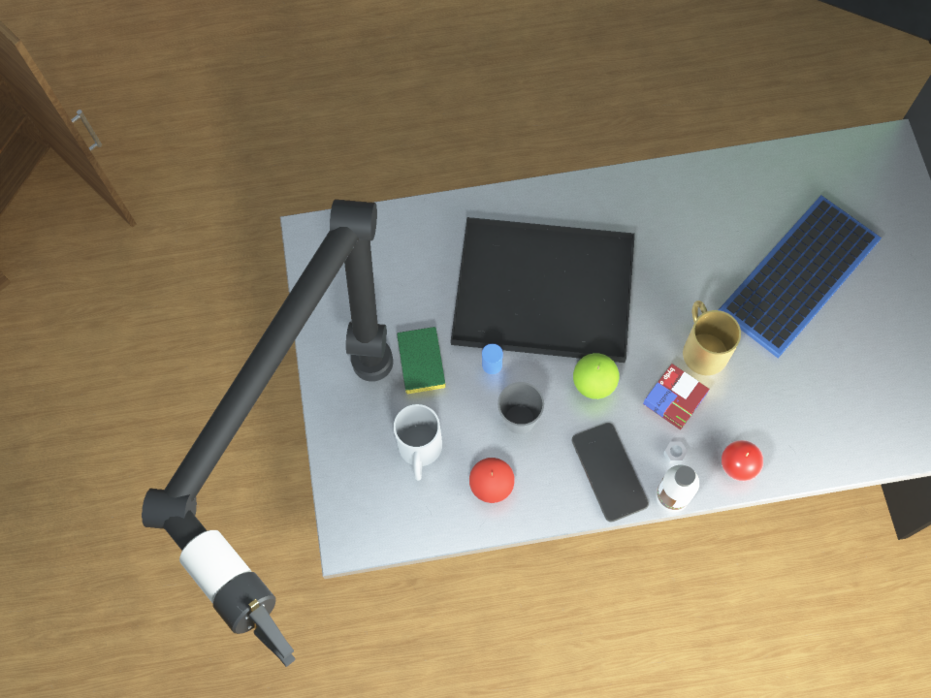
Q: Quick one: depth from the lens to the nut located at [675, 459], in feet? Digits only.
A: 5.9
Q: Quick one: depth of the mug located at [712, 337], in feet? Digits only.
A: 6.2
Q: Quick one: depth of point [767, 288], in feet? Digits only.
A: 6.2
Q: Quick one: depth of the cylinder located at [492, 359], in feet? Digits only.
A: 6.0
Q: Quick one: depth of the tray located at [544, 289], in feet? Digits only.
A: 6.3
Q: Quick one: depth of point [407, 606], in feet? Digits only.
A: 7.8
